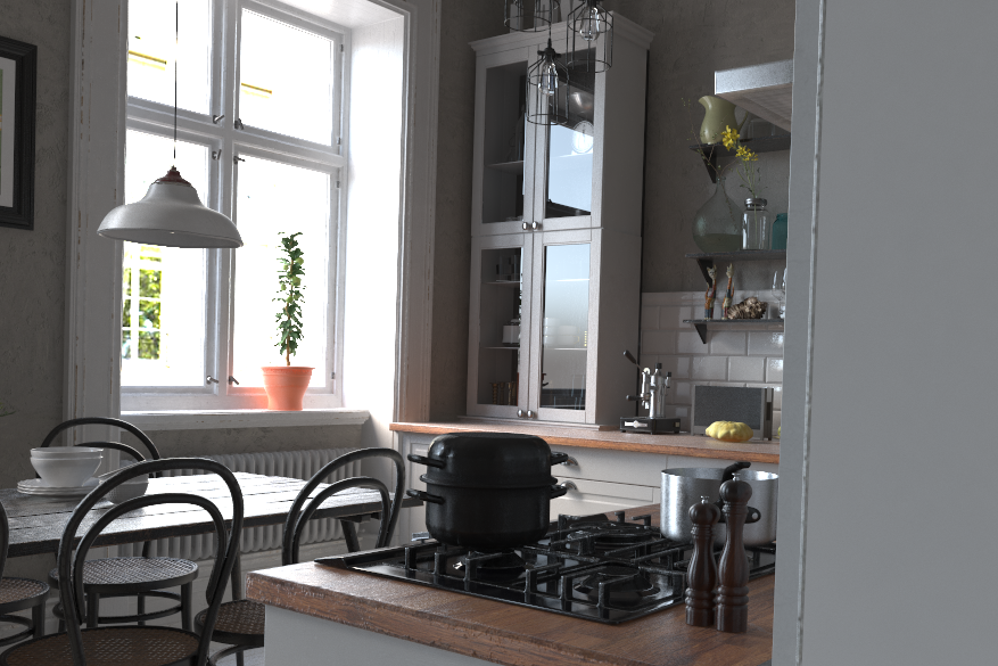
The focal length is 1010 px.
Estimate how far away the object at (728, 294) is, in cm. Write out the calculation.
Edges: (732, 263), (725, 319)
True span ≈ 25.6 cm
Span in the image = √((732 − 725)² + (319 − 263)²) = 56 px
Depth = focal length × true span / span in the image = 1010 × 25.6 / 56 = 461.7 cm
